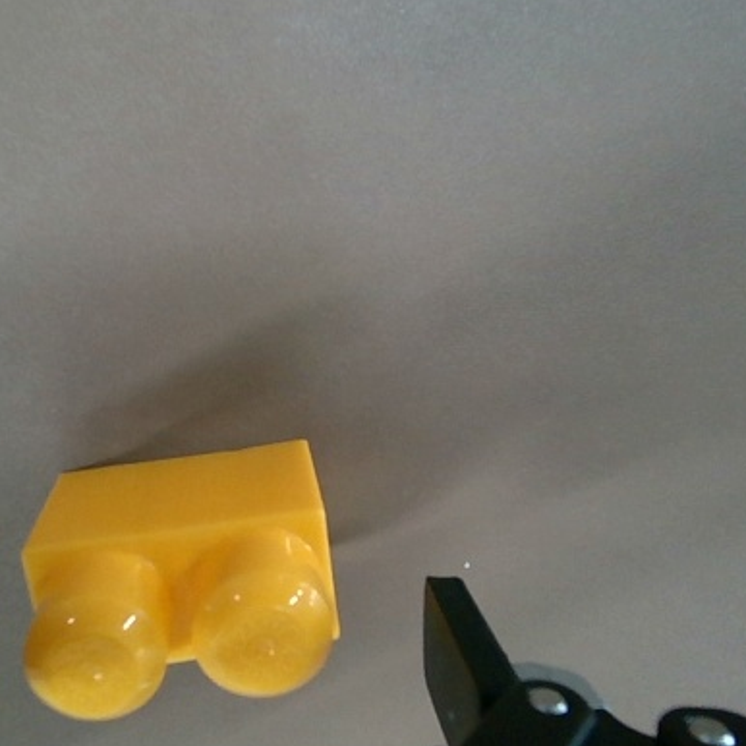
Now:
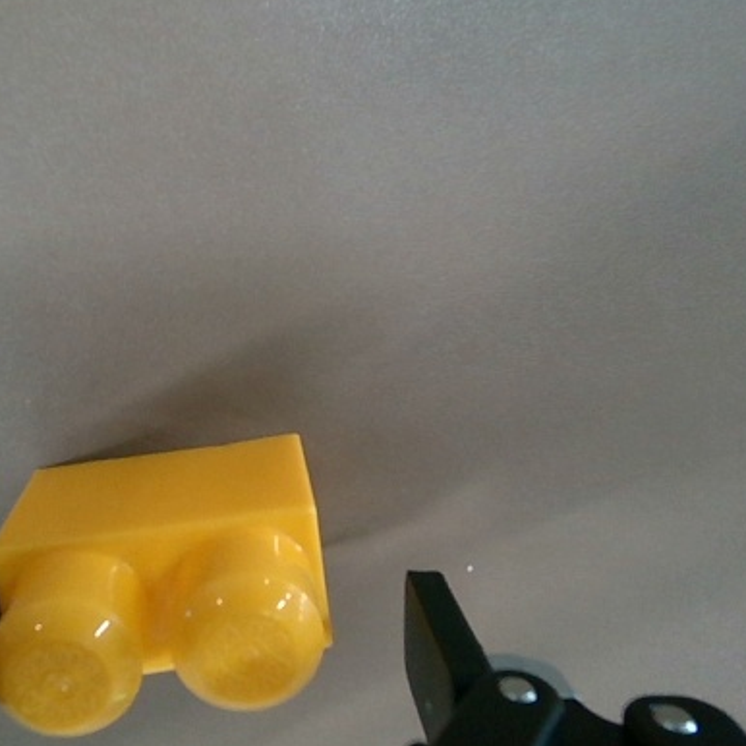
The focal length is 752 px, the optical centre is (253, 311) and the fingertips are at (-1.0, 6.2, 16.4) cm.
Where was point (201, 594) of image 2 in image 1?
[220, 590]
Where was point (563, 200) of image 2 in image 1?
[561, 191]
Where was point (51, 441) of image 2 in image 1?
[73, 445]
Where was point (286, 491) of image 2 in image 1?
[296, 495]
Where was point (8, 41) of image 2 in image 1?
[36, 74]
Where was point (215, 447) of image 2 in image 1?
[228, 452]
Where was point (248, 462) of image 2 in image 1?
[259, 467]
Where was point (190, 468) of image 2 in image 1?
[205, 473]
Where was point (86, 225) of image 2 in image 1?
[106, 243]
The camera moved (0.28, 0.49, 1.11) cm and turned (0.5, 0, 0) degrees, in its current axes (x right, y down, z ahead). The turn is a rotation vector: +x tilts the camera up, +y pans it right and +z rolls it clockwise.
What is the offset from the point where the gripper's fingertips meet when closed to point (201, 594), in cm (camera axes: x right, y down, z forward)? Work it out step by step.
Same point in image 1: (220, 590)
Lens distortion: small
Without the rotation = (220, 590) rotated by (-0.5, 0, 0) degrees = (220, 597)
Parallax in x = 220 - 201 = 19 px
Pixels from centre = 220 - 253 = -33 px
Depth = (focal length * move right - pixels from centre * move ahead) / parallax = (752 * 0.28 - (-33) * 1.11) / 19 = (210.56 - (-36.63)) / 19 = 247.19 / 19 = 13.0 cm
Right of the camera = (x - centre x) * depth / focal length = (201 - 253) * 13.0 / 752 = -0.9 cm
Down from the camera = (y - centre y) * depth / focal length = (594 - 311) * 13.0 / 752 = 4.9 cm
Offset = (right, down, depth) - fingertips = (-0.9, 4.9, 13.0) - (-1.0, 6.2, 16.4) = (0.1, -1.3, -3.4) cm
Would closing now pinch that exact spot? maybe
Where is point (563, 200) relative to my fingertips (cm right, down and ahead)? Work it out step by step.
Same point in image 1: (561, 191)
Lens distortion: small
Without the rotation = (561, 191) rotated by (-0.5, 0, 0) degrees = (561, 198)
Parallax in x = 561 - 563 = -2 px, too small to triangulate
Depth by eye ~ 16.3 cm
Right of the camera = (x - centre x) * depth / focal length = (563 - 253) * 16.3 / 752 = 6.7 cm
Down from the camera = (y - centre y) * depth / focal length = (200 - 311) * 16.3 / 752 = -2.4 cm
Offset = (right, down, depth) - fingertips = (6.7, -2.4, 16.3) - (-1.0, 6.2, 16.4) = (7.7, -8.6, -0.1) cm
Would closing now pinch that exact spot? no
